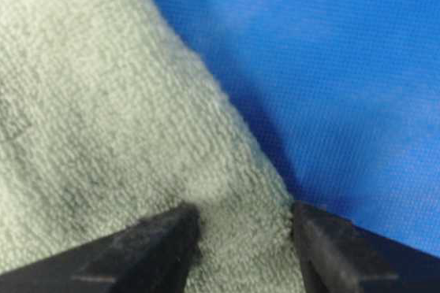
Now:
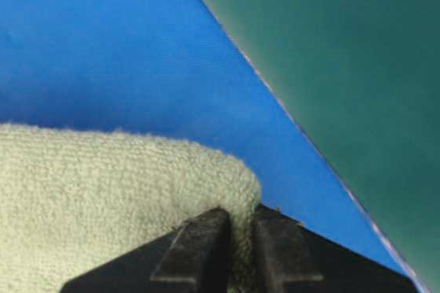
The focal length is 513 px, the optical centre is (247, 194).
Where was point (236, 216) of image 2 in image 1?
moved
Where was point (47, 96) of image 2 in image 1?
out of view
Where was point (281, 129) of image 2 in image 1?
out of view
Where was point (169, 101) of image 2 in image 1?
out of view
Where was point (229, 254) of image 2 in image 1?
moved
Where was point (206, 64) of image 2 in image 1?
out of view
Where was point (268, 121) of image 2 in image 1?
out of view
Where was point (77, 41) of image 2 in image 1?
out of view
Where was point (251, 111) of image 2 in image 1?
out of view
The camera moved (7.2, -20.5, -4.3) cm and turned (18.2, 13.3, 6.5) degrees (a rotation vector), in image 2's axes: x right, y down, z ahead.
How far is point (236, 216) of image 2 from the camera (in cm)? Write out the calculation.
Match in image 1: it moved, so can't triangulate
Depth ≈ 14.7 cm
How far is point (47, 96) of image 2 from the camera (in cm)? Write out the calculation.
Match in image 1: out of view, so can't triangulate
Depth ≈ 25.3 cm
